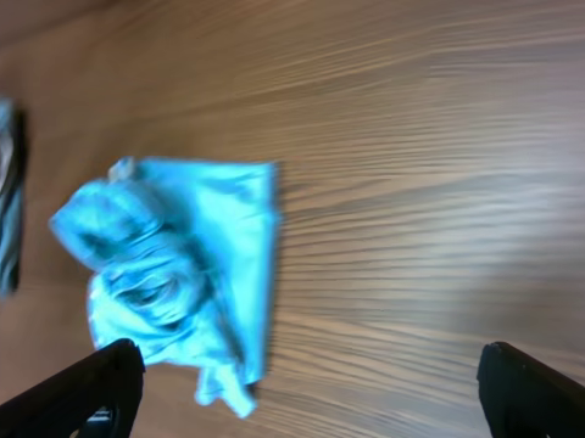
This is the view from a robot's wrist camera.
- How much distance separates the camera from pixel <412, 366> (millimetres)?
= 308
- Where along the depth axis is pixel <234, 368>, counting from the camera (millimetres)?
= 356
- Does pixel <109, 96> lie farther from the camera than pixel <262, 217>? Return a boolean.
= True
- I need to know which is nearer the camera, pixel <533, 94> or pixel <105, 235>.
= pixel <533, 94>
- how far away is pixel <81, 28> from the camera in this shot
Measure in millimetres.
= 563
